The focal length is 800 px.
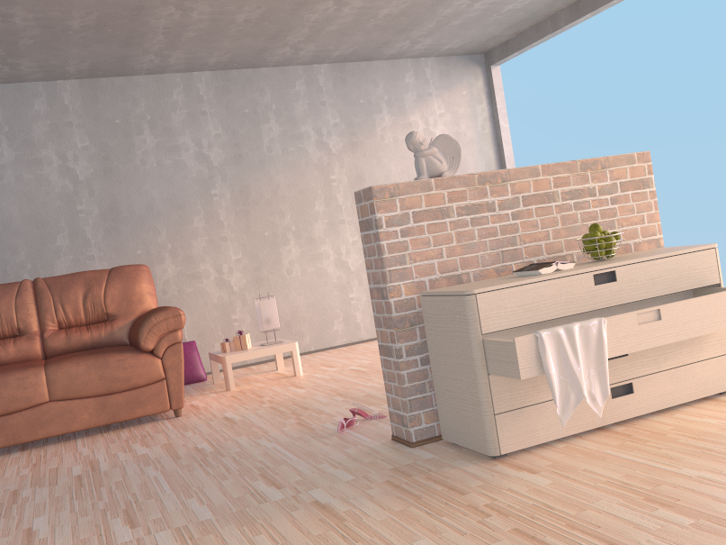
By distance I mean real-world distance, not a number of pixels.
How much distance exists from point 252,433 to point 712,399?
212 cm

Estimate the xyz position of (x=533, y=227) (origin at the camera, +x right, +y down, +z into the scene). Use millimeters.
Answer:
(739, -195, 3436)

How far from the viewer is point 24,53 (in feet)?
17.7

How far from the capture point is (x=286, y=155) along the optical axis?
22.4 feet

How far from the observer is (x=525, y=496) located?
94.8 inches

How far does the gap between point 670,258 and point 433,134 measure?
175 inches

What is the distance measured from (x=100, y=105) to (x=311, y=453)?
4046 millimetres

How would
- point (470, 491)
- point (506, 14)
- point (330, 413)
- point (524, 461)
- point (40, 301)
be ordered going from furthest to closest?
point (506, 14), point (40, 301), point (330, 413), point (524, 461), point (470, 491)

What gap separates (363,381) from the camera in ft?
16.3

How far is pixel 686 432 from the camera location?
2789mm

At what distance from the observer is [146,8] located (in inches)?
192

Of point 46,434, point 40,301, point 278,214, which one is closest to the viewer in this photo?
point 46,434

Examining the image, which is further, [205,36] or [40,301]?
[205,36]

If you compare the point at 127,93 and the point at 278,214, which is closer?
the point at 127,93

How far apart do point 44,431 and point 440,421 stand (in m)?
2.48

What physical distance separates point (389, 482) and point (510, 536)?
722mm

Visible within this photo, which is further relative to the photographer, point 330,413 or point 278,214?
point 278,214

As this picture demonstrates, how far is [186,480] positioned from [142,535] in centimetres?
62

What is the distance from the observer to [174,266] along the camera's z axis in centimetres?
647

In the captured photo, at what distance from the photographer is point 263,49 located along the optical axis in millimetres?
6199

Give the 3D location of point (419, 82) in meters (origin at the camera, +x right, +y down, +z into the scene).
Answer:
(0.52, -1.75, 7.32)

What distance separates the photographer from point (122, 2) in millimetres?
4705

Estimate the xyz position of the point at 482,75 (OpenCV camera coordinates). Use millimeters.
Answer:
(1140, -1876, 7559)
